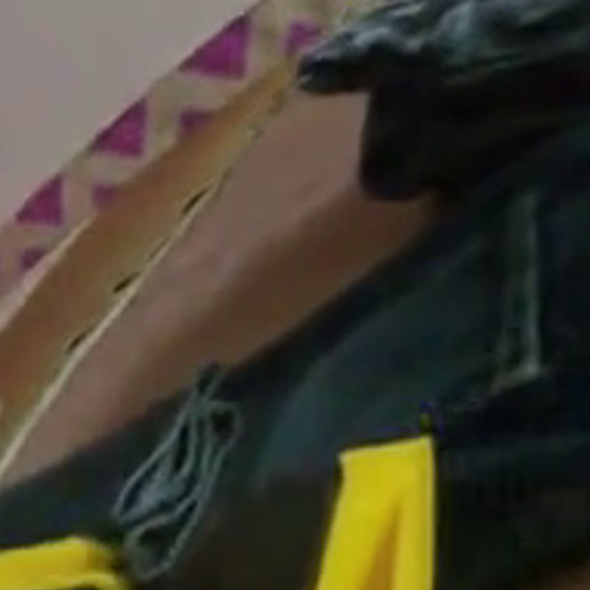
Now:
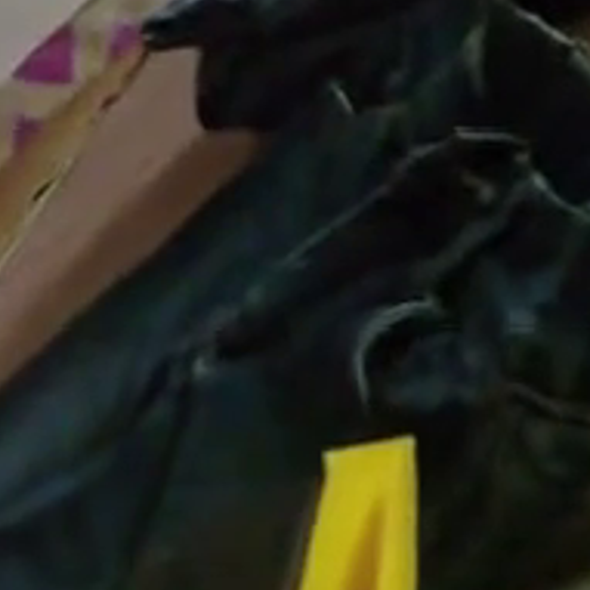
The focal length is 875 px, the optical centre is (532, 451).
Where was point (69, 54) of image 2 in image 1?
[243, 47]
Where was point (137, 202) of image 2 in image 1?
[286, 251]
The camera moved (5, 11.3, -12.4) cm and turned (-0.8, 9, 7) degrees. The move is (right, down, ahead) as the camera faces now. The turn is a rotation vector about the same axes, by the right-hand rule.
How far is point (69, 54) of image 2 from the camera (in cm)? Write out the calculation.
In image 1: (243, 47)
Lens distortion: too large to triangulate
Estimated depth ≈ 216.1 cm
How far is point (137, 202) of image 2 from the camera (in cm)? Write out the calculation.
In image 1: (286, 251)
Lens distortion: too large to triangulate
Estimated depth ≈ 95.2 cm
